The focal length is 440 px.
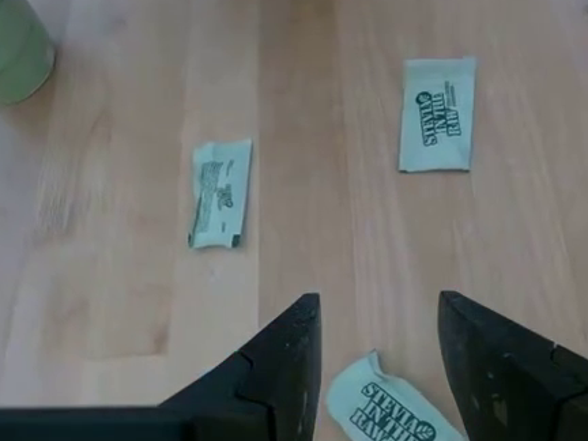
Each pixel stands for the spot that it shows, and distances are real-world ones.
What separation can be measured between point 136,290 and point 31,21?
7.23 inches

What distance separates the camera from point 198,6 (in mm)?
289

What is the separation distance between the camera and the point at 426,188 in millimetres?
203

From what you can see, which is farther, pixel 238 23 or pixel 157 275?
pixel 238 23

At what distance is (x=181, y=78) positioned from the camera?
271mm

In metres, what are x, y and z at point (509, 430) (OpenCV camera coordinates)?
(0.035, 0.035, 0.068)

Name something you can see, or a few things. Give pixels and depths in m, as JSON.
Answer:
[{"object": "sachet", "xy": [388, 418], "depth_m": 0.170}]

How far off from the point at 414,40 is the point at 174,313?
0.617 feet

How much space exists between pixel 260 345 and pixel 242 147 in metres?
0.17

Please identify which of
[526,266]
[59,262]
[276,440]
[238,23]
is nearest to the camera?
[276,440]

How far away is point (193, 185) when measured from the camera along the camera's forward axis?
0.24m

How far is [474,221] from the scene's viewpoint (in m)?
0.19

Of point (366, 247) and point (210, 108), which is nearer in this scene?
point (366, 247)

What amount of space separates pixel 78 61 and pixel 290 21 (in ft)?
0.47

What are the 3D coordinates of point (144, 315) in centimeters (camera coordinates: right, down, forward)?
(-7.3, 4.7, 22.3)

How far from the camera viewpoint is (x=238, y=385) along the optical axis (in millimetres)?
63

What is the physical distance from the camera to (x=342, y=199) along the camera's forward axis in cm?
21.3

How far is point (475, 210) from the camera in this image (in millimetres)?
193
